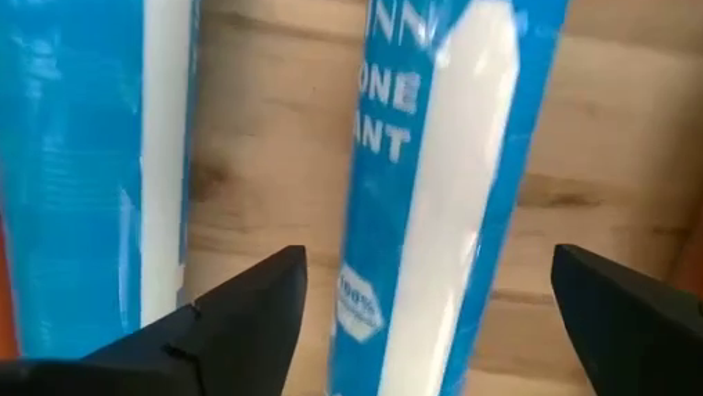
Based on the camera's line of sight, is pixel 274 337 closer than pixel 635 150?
Yes

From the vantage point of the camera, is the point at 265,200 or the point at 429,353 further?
the point at 265,200

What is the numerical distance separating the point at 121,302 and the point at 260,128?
0.216 feet

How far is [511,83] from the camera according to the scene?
0.289 feet

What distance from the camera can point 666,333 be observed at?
2.57 inches

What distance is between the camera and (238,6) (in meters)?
0.135

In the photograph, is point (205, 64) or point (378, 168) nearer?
point (378, 168)

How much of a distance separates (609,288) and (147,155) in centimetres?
11.2

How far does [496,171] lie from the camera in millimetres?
97

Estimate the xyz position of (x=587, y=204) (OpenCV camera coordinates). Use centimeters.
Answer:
(7.8, 0.2, 14.1)

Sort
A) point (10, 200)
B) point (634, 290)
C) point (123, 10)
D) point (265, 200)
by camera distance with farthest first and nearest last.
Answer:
point (265, 200) → point (10, 200) → point (123, 10) → point (634, 290)

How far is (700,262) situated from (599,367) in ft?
0.248

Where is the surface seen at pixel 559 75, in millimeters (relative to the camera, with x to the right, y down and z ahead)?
(62, -36, 127)

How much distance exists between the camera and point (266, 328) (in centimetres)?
8.3

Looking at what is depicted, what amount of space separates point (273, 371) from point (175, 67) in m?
0.078

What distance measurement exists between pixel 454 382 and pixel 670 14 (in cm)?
12.1

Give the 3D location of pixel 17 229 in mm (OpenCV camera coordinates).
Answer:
(-88, 8, 128)

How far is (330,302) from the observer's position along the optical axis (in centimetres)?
17.4

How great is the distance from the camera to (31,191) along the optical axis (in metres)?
0.122

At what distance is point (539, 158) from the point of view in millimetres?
139

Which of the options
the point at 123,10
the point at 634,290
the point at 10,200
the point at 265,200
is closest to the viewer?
the point at 634,290

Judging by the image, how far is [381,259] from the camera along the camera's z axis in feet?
0.364

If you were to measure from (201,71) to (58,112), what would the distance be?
4.4 cm
